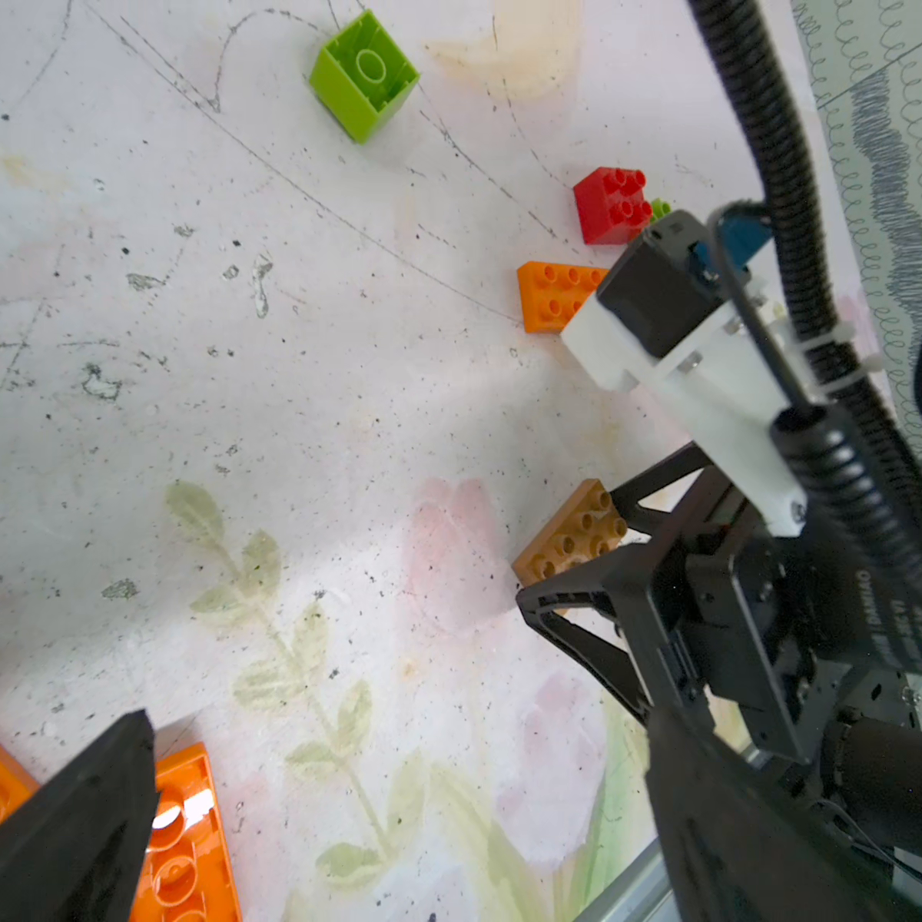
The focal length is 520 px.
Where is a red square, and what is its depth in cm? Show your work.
Pixel: (608, 203)
Edge pixels: (577, 212), (647, 200)
Size in the image = sqrt((647 - 577)^2 + (212 - 200)^2) = 71 px
Actual size ≈ 3.7 cm
Distance from the camera = focal length * actual size / size in the image = 520 * 3.7 / 71 = 27.1 cm
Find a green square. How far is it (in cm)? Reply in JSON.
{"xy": [366, 74], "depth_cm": 21.0}
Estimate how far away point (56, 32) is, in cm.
18.0
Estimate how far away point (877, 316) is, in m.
0.507
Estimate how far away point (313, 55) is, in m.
0.226
